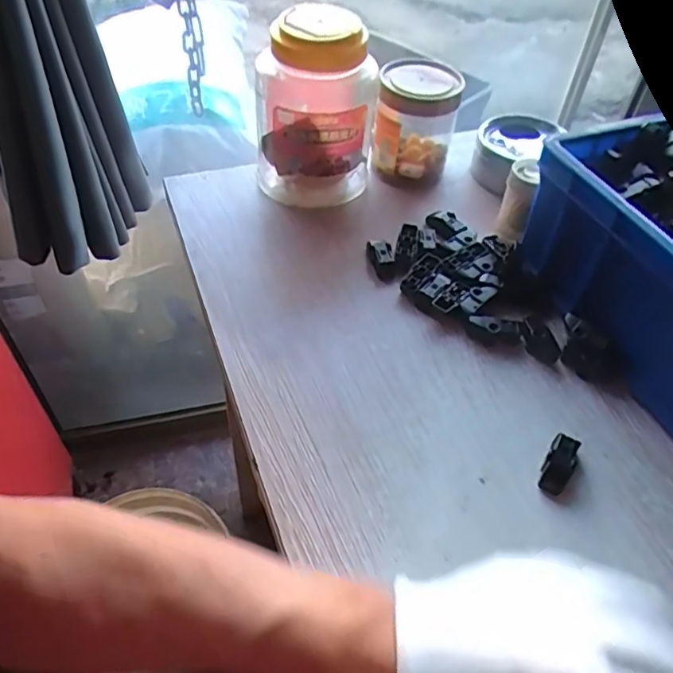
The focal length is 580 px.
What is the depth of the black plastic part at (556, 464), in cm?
41.0
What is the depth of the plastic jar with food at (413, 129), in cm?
62.5
